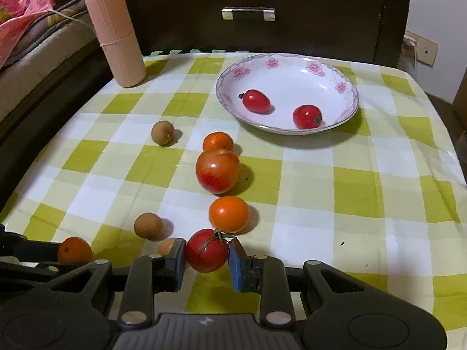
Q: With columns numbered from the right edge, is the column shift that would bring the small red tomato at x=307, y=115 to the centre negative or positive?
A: Positive.
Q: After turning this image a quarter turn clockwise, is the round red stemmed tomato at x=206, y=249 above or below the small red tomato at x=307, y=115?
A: Above.
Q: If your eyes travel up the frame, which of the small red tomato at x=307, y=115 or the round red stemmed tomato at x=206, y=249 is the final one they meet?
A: The small red tomato.
